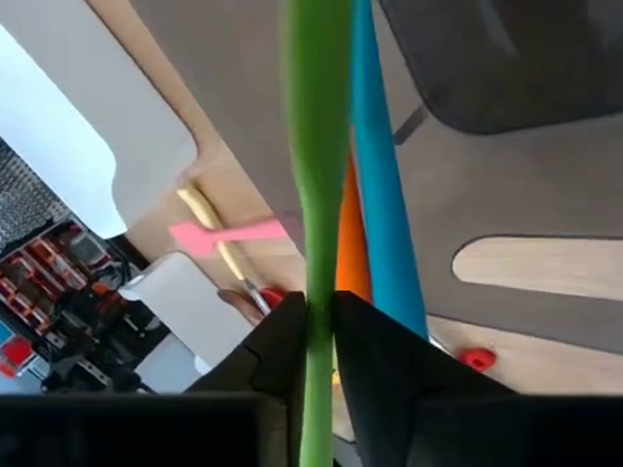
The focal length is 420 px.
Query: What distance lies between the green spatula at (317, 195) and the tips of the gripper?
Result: about 3.5cm
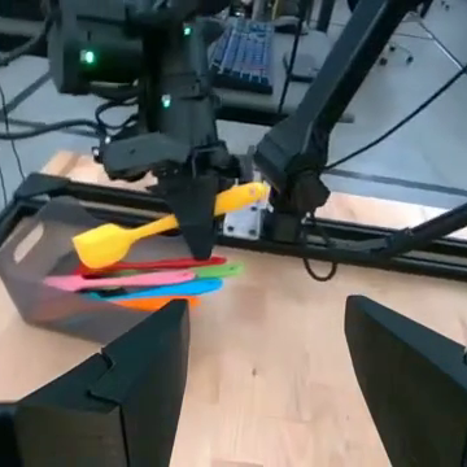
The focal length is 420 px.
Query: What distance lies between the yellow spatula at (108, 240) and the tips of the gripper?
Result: about 32.3cm
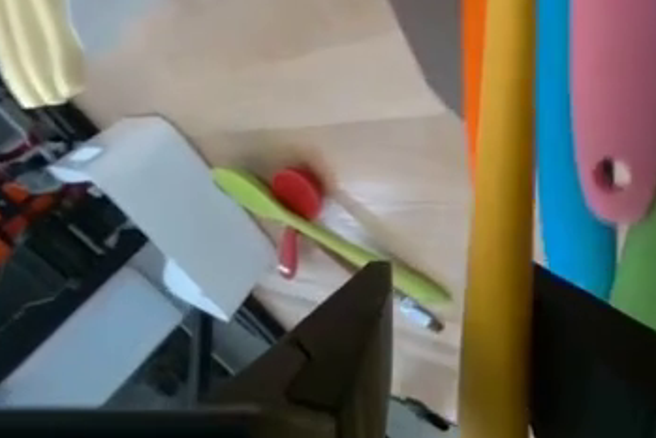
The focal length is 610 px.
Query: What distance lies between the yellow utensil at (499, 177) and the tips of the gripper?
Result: about 2.6cm
